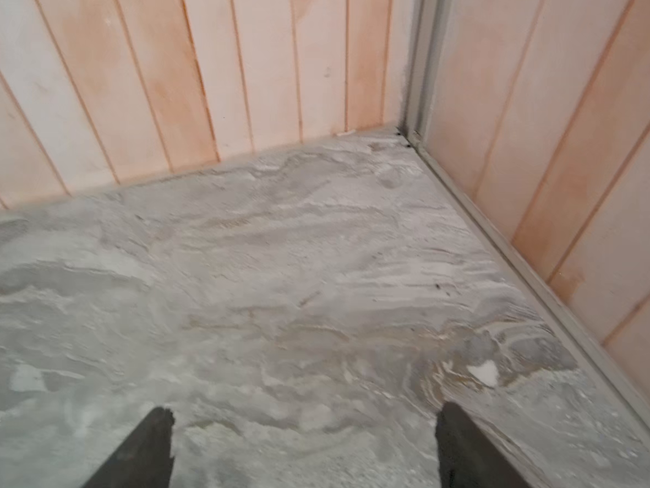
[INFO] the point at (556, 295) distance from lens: 398 mm
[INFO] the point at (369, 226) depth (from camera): 390 mm
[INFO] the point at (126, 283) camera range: 346 mm
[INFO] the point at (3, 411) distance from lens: 271 mm
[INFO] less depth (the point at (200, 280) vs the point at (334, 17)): The point at (200, 280)
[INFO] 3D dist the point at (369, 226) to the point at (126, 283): 247 mm
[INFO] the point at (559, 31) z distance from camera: 319 mm
